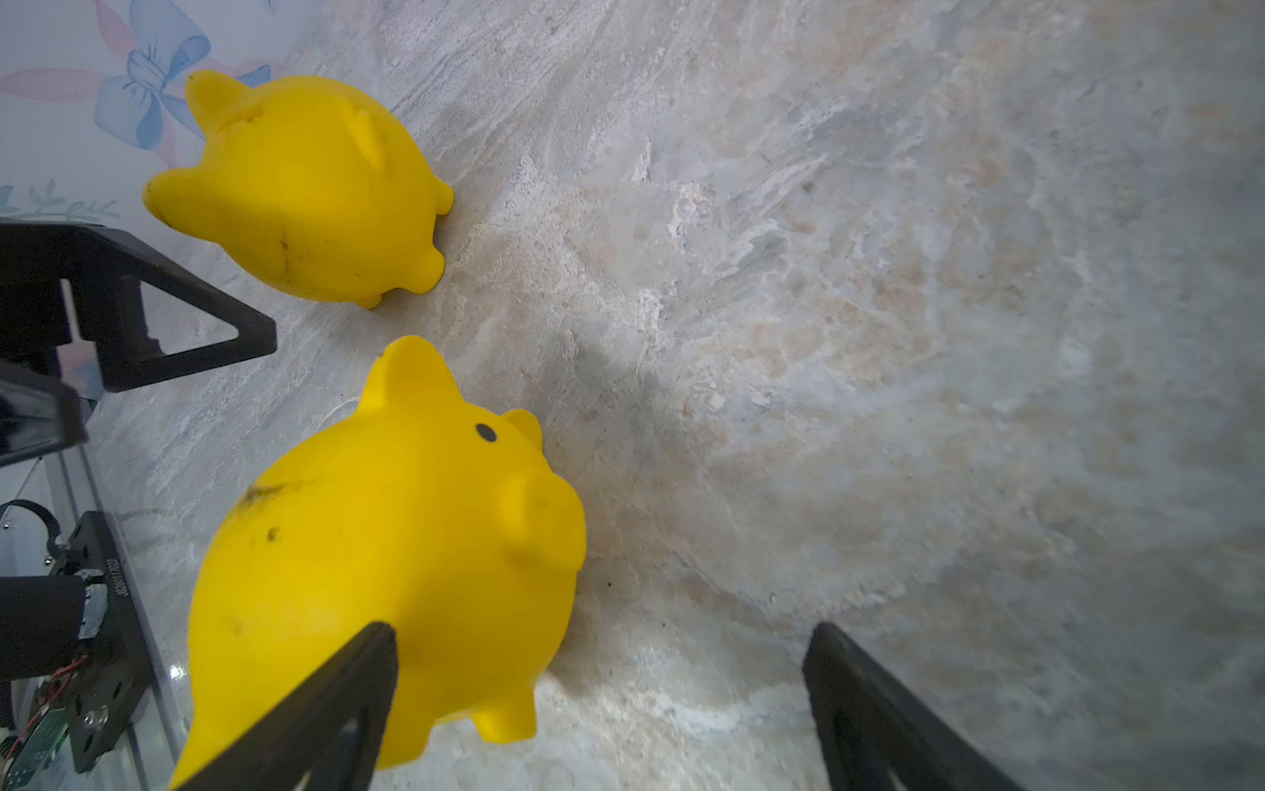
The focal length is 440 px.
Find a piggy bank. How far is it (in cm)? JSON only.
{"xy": [415, 523], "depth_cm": 10.7}
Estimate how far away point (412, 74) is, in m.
0.35
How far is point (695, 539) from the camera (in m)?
0.16
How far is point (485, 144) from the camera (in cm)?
28.4
